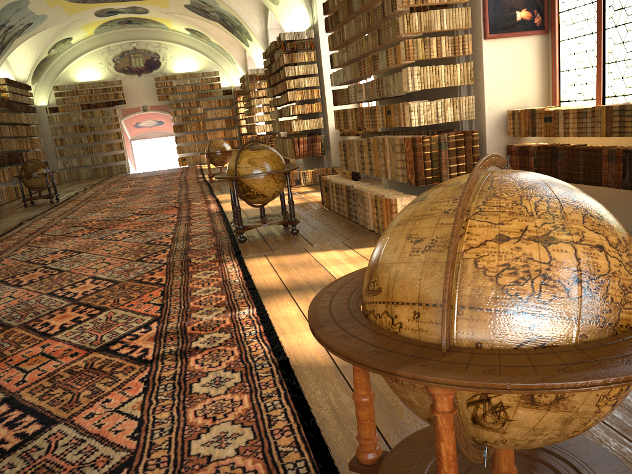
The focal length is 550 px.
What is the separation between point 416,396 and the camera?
1.63 meters

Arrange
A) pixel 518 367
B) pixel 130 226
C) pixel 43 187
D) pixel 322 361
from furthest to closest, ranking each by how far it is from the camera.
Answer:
pixel 43 187, pixel 130 226, pixel 322 361, pixel 518 367

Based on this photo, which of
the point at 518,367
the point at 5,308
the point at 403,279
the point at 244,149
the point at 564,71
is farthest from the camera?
the point at 244,149

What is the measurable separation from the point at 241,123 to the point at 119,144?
6.57m

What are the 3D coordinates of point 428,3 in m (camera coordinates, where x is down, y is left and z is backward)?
(-2.84, -1.30, -6.35)

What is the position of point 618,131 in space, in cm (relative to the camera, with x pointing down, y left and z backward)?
(-107, -279, -506)

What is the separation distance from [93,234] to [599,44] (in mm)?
8559

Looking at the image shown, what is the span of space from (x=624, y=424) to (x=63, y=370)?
12.0 feet

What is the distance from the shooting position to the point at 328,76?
1402cm

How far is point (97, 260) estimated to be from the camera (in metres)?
7.80

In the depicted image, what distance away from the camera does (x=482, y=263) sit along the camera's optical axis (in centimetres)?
145

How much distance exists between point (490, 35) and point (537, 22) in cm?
66

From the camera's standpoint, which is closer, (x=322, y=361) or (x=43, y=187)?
(x=322, y=361)

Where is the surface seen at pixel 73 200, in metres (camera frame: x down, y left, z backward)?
(-1.52, 7.73, -17.46)

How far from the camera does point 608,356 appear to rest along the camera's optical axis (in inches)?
51.4

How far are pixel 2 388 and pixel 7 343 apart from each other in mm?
1043

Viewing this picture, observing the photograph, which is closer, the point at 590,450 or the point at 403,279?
the point at 403,279

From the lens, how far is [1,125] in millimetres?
21400

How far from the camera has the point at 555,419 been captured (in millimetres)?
1486

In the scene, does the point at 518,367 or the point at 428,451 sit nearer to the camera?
the point at 518,367

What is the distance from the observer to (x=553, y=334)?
1394 mm

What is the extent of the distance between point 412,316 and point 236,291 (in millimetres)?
4123

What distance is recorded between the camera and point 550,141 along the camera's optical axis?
7.02 metres
